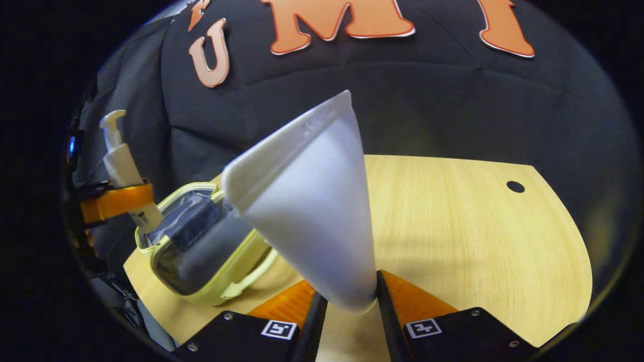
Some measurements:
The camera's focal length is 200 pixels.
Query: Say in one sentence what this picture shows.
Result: A gripper with orange and black fingers holds a white, tapered tube-like object above a light wooden table, with an open yellow-trimmed case nearby.
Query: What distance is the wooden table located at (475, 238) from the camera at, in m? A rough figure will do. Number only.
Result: 0.23
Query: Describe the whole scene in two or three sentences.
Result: Seen through a wide fisheye lens, a gripper holds a white tapered object over a light wood table against a black cloth backdrop with large orange letters. An open case with pale yellow trim sits on the left side of the table. At the far left, a slim white item with a plunger-like or pump-like top is held by another orange-and-black device.
